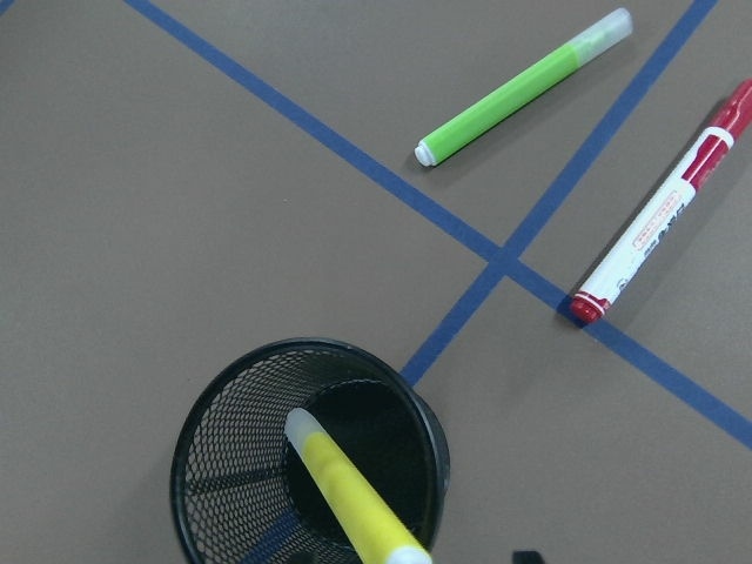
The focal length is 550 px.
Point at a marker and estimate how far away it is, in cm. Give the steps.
Position in the image: (604, 284)
Endpoints: (655, 191), (680, 211)
Size in the image = √((680 − 655)² + (211 − 191)²) = 32 px
True size ≈ 1.4 cm
Depth = focal length × true size / size in the image = 550 × 1.4 / 32 = 24.1 cm
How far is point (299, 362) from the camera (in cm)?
22.3
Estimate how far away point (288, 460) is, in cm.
26.3
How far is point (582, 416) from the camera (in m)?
0.251
